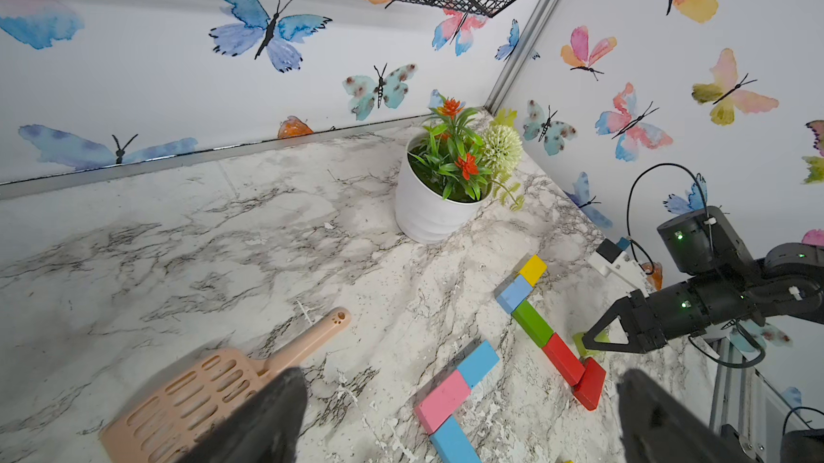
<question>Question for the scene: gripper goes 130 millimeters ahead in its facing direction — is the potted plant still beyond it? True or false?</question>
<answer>True.</answer>
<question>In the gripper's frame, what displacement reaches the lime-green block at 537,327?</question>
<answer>110 millimeters to the right, 275 millimeters down, 271 millimeters forward.</answer>
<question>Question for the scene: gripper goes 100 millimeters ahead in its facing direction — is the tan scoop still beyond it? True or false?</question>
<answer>False.</answer>
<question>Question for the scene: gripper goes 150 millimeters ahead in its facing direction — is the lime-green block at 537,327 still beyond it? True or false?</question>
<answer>True.</answer>
